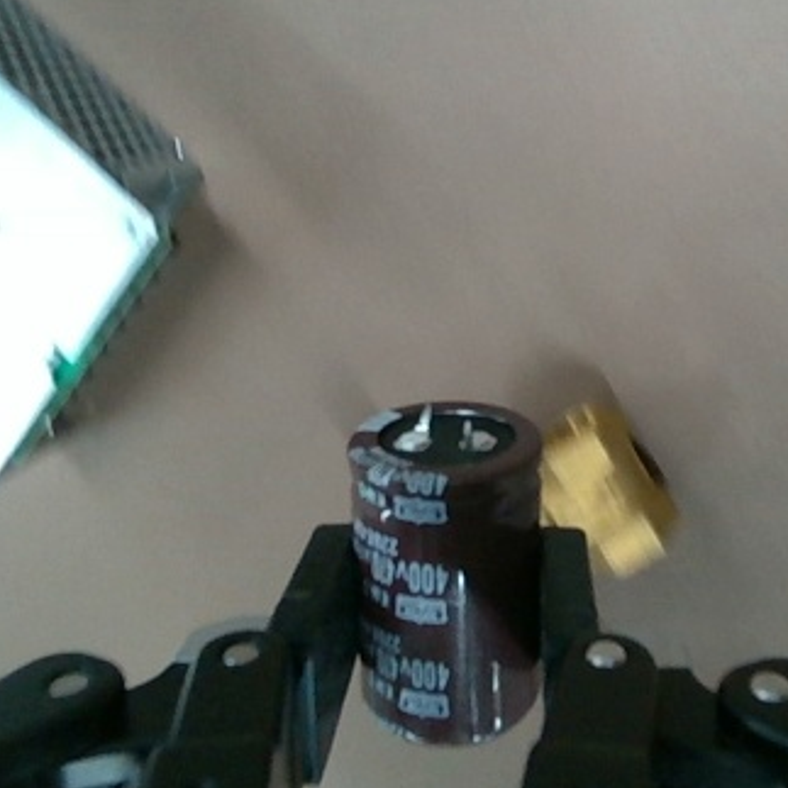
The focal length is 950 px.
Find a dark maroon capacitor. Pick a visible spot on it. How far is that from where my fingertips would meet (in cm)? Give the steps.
Where the fingertips would meet: at (446, 614), depth ~ 16.4 cm
Dark maroon capacitor: at (445, 472), depth ~ 13.4 cm
Ahead = object depth - fingertip depth = 13.4 - 16.4 = -3.0 cm
Right of the fingertips ~ 0.2 cm
Down from the fingertips ~ -3.2 cm
Total distance = sqrt(ahead**2 + right**2 + down**2) = sqrt((-3.0)**2 + 0.2**2 + (-3.2)**2) = 4.4 cm
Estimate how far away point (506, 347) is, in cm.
24.9
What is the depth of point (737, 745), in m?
0.106
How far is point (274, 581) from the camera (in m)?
0.285
